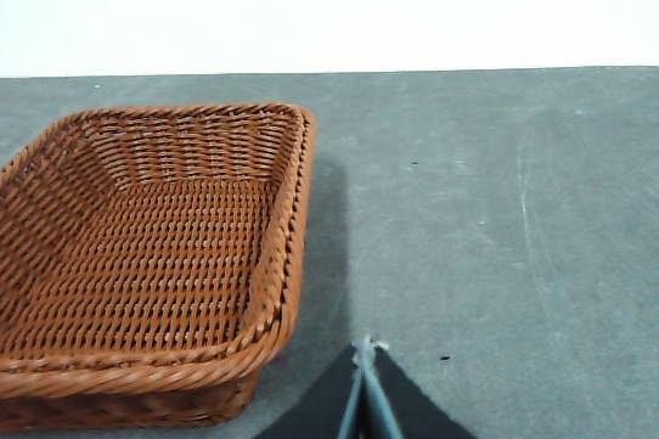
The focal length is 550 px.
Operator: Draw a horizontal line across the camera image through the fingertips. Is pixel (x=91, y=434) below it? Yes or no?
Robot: Yes.
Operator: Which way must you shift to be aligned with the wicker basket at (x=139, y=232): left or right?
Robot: Left for the wicker basket at (x=139, y=232).
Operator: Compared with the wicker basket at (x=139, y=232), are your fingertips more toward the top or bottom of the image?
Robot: The fingertips are nearer the bottom of the image than the wicker basket at (x=139, y=232).
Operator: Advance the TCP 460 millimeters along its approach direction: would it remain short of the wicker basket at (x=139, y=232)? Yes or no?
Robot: no
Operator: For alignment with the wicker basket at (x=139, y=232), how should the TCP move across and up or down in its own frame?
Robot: The gripper should go 157 millimeters to the left and 52 millimeters down.
